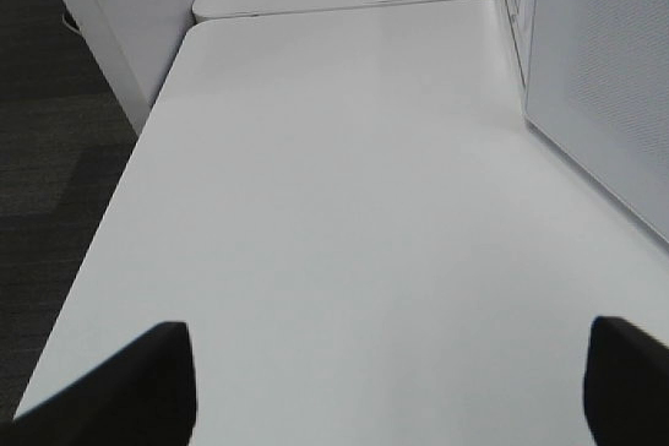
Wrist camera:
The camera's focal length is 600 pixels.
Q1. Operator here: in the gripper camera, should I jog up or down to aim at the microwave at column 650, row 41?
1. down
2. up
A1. 2

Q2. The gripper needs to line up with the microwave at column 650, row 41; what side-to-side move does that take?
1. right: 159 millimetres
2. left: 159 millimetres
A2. 1

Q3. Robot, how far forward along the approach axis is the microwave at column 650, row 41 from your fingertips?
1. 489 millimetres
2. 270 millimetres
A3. 2

